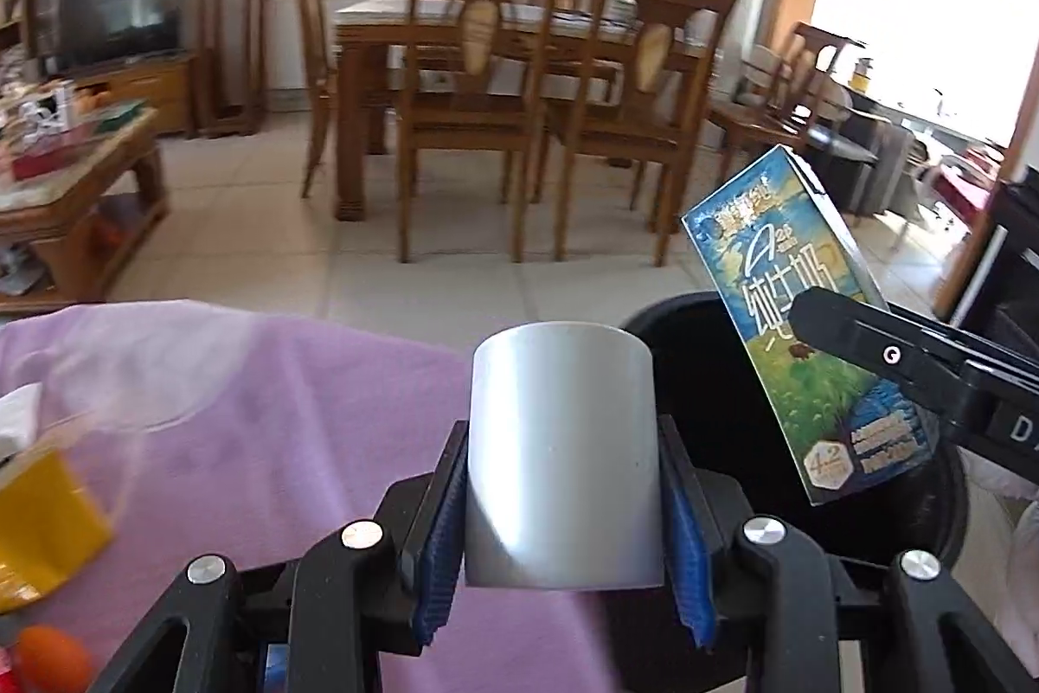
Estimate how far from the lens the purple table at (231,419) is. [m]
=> 0.250 meters.
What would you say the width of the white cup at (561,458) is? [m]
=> 0.037 meters.
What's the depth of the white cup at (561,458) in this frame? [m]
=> 0.093 meters.
